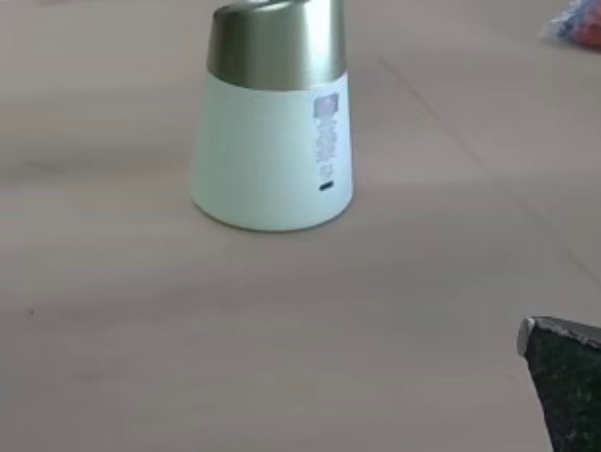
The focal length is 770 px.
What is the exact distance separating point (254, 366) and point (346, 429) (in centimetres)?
4.3

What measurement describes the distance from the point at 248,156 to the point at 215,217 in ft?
0.115

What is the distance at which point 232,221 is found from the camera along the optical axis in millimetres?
365

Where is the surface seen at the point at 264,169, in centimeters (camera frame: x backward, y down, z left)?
(-35.6, -2.5, 1.7)

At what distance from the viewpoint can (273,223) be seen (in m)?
0.361

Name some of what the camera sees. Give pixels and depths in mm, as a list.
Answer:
- fan (275, 101): 346 mm

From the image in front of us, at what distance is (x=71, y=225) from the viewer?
1.179 ft

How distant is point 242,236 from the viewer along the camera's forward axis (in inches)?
14.13

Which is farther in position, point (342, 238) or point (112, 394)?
point (342, 238)

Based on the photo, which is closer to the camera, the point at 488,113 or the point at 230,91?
the point at 230,91

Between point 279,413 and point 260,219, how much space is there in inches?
4.62

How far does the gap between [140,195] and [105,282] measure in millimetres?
73

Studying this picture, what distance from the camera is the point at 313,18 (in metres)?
0.337

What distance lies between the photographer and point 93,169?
1.327ft

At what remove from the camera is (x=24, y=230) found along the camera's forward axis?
35.4cm

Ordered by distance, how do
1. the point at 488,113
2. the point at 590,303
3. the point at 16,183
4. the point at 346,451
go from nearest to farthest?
the point at 346,451 → the point at 590,303 → the point at 16,183 → the point at 488,113

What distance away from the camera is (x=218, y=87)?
0.357 metres

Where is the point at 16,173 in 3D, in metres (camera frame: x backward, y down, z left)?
(-0.400, -0.028, 0.151)
